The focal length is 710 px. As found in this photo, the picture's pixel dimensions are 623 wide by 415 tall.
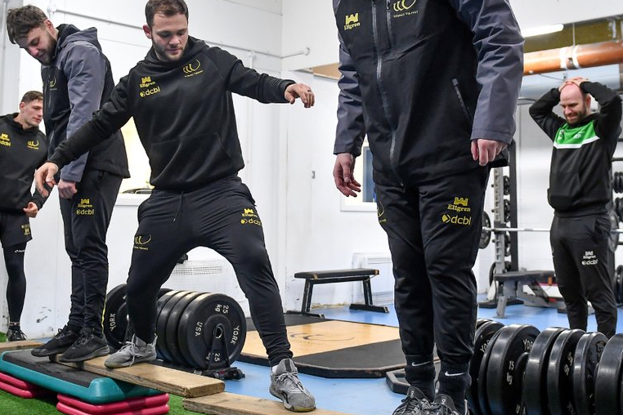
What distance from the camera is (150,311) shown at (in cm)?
271

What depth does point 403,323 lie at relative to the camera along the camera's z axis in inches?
77.2

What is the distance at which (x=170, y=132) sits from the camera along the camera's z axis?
253cm

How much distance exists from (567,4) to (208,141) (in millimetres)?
3735

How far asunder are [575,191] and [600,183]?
13cm

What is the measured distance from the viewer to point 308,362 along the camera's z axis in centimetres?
414

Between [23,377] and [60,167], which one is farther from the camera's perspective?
[23,377]

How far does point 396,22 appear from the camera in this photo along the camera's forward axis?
6.15 feet

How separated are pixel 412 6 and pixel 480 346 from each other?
4.81 ft

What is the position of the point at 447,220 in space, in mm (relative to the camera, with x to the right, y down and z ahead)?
(335, 30, 1814)

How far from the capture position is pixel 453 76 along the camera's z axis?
1870mm

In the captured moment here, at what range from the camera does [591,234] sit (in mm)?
3857

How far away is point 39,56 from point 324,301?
478 centimetres

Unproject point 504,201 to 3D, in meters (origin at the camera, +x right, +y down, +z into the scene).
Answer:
(2.04, -0.07, 7.86)

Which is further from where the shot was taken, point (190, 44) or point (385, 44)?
point (190, 44)

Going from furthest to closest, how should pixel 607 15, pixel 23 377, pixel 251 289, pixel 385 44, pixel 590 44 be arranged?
1. pixel 590 44
2. pixel 607 15
3. pixel 23 377
4. pixel 251 289
5. pixel 385 44

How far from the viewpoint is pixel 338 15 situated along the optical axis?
2.04 m

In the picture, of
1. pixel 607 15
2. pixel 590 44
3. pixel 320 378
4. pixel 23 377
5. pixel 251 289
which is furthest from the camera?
pixel 590 44

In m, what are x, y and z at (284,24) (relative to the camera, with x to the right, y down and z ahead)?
(-0.27, -1.81, 7.01)

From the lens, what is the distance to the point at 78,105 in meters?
2.84

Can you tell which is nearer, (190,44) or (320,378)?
(190,44)

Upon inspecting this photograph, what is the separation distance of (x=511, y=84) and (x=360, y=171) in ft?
20.0

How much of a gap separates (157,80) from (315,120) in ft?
15.4
